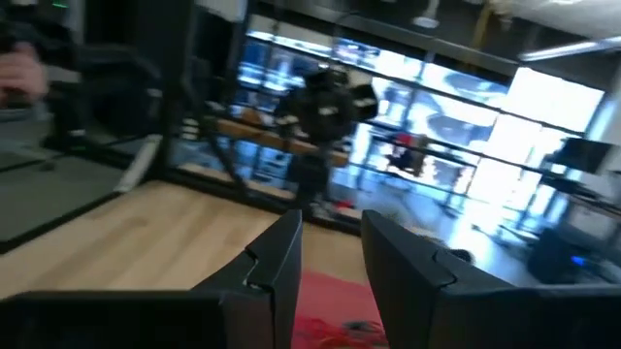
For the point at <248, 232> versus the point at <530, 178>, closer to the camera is the point at <248, 232>.
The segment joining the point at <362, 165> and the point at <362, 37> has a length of 1.73m.
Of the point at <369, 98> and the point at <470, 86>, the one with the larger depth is the point at <470, 86>.
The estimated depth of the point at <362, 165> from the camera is 4.50m.
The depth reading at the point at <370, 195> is 3.97m.
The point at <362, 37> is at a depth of 4.22m.
